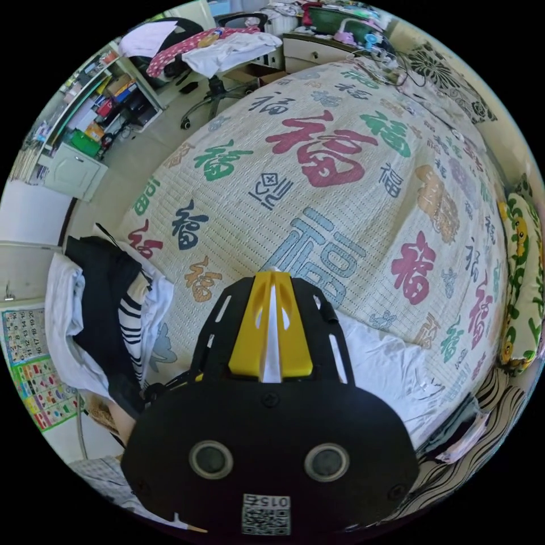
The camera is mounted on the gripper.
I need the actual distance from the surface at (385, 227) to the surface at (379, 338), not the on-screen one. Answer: 19.0cm.
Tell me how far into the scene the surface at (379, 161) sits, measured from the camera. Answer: 22.4cm.
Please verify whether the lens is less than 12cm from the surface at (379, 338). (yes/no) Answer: No.
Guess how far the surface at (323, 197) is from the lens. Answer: 23.1cm.
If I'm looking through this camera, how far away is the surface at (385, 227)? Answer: 22.3cm.
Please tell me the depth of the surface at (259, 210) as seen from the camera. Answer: 23.9cm.
